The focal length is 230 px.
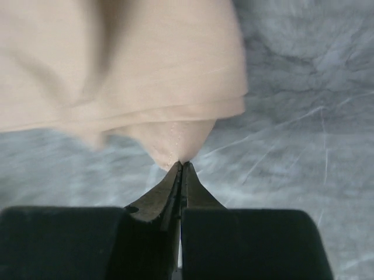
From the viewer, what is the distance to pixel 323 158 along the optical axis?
16.5 centimetres

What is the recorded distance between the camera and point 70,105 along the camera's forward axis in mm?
179

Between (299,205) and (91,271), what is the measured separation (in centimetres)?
20.5

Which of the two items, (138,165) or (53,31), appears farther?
(138,165)

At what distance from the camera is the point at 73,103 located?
0.177 m

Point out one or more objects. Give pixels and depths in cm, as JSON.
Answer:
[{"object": "tan t-shirt", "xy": [134, 64], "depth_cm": 14.6}]

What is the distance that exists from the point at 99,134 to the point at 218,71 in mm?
117

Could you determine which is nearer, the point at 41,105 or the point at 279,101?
the point at 279,101

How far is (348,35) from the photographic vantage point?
0.389 ft

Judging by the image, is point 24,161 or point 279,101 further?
point 24,161

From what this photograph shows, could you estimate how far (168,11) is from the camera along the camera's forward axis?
122 millimetres

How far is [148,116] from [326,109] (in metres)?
0.119

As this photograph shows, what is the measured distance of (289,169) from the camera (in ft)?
0.585

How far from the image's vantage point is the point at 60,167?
0.250 meters

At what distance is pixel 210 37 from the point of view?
0.126m

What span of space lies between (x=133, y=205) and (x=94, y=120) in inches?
4.77

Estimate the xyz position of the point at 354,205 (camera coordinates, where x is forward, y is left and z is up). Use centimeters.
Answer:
(18.4, -13.2, -5.4)

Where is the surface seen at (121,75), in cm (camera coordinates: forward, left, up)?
(15.3, 4.7, 4.2)
